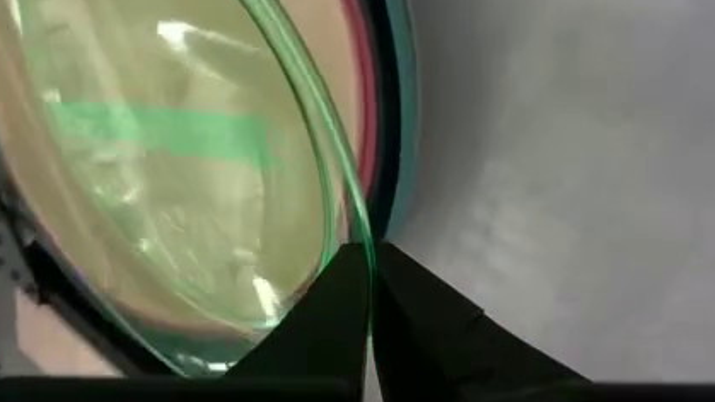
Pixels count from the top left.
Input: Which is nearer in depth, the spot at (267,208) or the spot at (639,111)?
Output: the spot at (639,111)
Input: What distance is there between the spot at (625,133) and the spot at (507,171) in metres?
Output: 0.038 m
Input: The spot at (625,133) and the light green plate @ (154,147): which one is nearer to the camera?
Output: the spot at (625,133)
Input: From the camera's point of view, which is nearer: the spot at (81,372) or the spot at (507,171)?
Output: the spot at (507,171)
